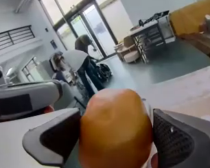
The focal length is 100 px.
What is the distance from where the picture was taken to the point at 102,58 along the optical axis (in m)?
4.400

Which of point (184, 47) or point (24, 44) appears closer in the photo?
point (184, 47)

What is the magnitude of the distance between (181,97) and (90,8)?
4.185 m

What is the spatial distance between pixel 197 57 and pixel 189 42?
0.927 metres

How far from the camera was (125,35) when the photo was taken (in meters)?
3.462

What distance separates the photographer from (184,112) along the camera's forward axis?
1.064 ft

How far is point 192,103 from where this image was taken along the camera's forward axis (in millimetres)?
326

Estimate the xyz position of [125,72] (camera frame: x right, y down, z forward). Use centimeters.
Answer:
(50.1, -27.1, 243.8)

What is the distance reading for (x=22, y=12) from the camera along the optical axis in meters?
3.745

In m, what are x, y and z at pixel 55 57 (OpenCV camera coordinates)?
(-2.229, -1.125, 4.350)

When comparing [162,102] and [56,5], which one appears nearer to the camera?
[162,102]

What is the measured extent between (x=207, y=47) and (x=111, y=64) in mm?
2737

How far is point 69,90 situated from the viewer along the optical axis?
4.292ft

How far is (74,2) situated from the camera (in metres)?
3.243

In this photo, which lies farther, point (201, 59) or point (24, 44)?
point (24, 44)

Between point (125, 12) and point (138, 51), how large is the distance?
1716 millimetres

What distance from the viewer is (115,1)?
280.6 centimetres

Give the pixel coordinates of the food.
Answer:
(114, 133)
